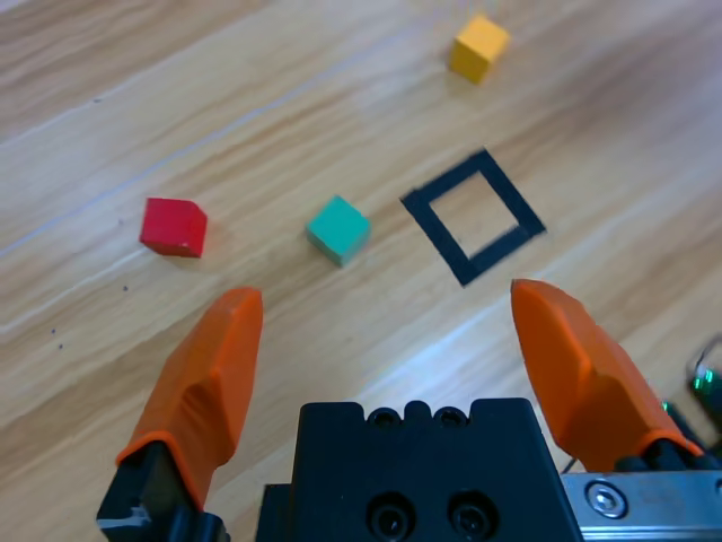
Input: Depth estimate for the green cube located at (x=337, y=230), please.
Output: Depth: 14.7 in.
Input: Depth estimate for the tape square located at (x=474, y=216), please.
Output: Depth: 16.6 in.
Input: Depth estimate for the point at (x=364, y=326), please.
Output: Depth: 15.5 in.
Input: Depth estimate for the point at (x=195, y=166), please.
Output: Depth: 16.8 in.
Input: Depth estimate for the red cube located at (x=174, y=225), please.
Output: Depth: 14.5 in.
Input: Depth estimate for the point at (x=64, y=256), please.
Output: Depth: 15.8 in.
